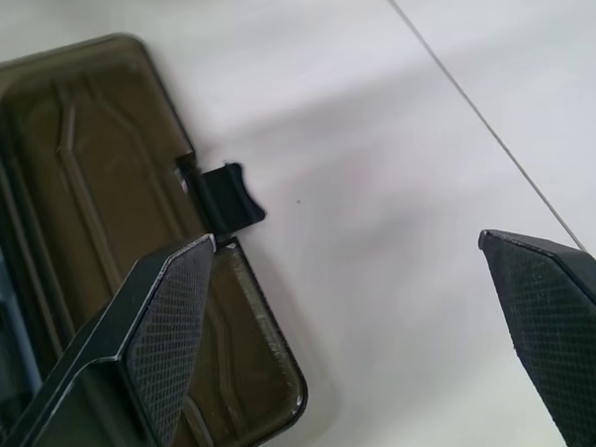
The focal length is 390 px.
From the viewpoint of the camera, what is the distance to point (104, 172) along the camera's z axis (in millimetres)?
188

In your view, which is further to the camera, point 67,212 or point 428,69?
point 428,69

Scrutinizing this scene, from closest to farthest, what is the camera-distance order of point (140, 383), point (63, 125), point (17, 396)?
1. point (140, 383)
2. point (17, 396)
3. point (63, 125)

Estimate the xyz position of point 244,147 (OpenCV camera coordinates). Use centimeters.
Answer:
(-2.8, -4.0, 20.5)

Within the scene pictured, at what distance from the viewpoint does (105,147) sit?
192mm

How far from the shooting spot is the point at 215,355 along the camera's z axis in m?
0.167

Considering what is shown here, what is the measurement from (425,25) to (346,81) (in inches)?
3.26

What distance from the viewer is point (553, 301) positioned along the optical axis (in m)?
0.074

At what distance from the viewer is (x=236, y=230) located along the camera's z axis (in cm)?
18.9

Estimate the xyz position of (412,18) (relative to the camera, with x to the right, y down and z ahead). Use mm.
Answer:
(78, -139, 263)

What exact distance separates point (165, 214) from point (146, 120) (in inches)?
2.07

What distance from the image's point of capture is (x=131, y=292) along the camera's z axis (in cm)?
6.7

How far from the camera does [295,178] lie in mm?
204

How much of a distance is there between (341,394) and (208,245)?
10.9 cm

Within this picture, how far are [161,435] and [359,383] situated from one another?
12.2 cm

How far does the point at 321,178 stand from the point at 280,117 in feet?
0.138

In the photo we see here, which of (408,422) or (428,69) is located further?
(428,69)

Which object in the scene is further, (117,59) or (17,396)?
(117,59)

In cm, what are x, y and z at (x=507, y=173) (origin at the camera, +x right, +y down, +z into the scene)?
(12.6, -3.0, 23.5)

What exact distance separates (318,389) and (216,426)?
0.147ft

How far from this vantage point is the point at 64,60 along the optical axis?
201mm

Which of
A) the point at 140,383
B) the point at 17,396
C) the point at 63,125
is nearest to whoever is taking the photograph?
the point at 140,383

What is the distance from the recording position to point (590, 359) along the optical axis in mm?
65
